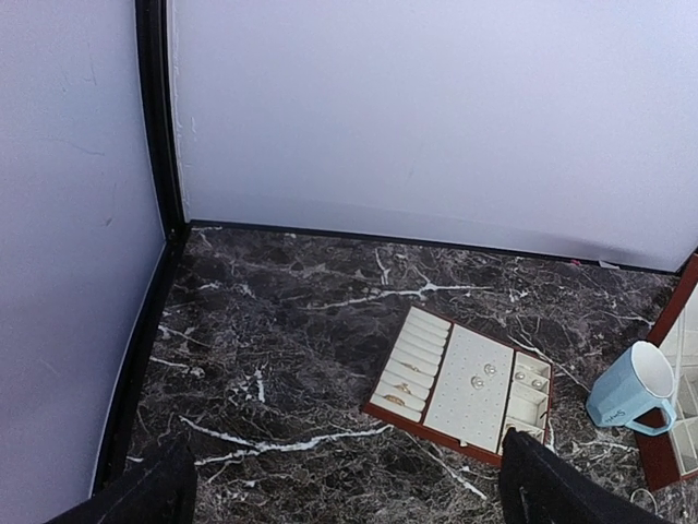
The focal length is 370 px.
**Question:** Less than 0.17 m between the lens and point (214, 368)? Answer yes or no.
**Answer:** No

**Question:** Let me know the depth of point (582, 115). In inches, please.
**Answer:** Close to 17.7 in.

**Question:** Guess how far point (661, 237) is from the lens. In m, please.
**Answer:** Maybe 0.624 m.

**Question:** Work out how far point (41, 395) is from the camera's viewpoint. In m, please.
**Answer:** I'd say 0.236 m.

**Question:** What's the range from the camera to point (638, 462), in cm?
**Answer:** Its depth is about 34.7 cm.

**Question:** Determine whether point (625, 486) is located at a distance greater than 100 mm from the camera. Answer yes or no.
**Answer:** Yes

